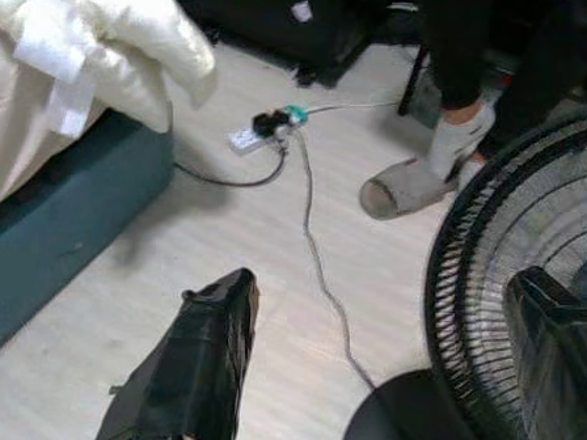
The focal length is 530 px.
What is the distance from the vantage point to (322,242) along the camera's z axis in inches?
39.01

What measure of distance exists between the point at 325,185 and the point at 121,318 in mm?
463

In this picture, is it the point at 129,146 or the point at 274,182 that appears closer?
the point at 129,146

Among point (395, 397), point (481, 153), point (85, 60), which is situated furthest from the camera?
point (481, 153)

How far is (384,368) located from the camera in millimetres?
844

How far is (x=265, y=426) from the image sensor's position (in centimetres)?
77.3

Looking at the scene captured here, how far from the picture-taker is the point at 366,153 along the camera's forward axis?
1.150 metres

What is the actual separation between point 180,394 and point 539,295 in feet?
0.203

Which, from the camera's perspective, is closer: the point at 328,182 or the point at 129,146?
the point at 129,146

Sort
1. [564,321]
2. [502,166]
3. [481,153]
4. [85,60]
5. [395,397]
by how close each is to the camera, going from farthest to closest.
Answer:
1. [481,153]
2. [395,397]
3. [85,60]
4. [502,166]
5. [564,321]

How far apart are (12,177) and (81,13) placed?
0.212 meters

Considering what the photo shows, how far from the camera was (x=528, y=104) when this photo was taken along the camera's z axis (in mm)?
933

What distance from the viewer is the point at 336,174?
3.616ft

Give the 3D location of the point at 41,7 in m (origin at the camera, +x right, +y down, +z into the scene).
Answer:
(-0.245, -0.207, 0.536)

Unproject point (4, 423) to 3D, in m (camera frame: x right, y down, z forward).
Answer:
(-0.394, 0.279, 0.748)

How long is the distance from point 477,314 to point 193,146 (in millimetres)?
792

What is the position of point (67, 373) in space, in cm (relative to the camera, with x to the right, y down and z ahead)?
(-33.1, 22.7, 80.0)

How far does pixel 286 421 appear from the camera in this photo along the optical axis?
30.69 inches

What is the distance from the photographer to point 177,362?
0.075 m

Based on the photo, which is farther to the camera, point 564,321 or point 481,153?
point 481,153

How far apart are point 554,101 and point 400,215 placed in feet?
1.151

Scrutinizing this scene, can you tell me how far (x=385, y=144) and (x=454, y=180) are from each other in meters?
0.178

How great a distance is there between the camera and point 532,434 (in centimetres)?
8.6
